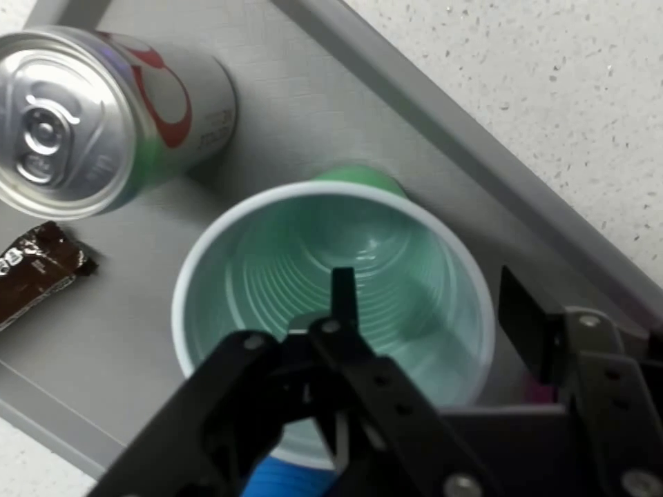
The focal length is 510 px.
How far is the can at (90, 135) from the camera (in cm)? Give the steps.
Real size ≈ 5.7 cm
Endpoints: (79, 218), (106, 33)
Size in pixels = √((106 − 79)² + (218 − 33)²) = 187 px
Distance from the camera = focal length × real size ÷ size in pixels = 510 × 5.7 ÷ 187 = 15.5 cm
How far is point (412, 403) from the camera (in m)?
0.090
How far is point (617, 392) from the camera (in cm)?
9.2
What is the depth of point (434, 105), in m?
0.227
